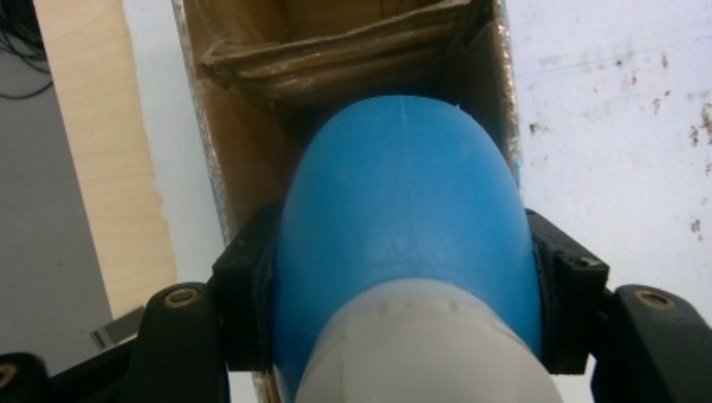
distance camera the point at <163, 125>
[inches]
11.9 in.
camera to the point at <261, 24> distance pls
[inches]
7.8 in.
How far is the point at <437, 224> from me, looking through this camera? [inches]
3.0 in.
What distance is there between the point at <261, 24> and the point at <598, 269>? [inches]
7.7 in.
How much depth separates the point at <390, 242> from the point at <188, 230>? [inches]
9.3 in.
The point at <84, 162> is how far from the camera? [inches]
12.8 in.
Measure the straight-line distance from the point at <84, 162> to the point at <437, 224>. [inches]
14.4 in.
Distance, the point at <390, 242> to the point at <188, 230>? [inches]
11.0 in.
